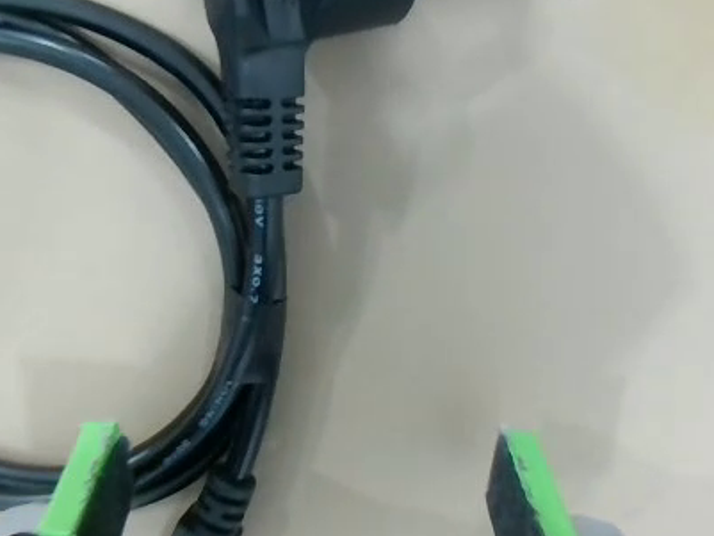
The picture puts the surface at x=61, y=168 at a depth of one hundred forty-one millimetres.
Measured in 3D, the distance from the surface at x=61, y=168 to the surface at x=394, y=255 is eighty-one millimetres.
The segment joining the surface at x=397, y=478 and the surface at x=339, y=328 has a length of forty-three millimetres.
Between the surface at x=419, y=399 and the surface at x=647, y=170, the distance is seventy-eight millimetres.
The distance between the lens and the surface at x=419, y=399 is one hundred fifty-three millimetres.
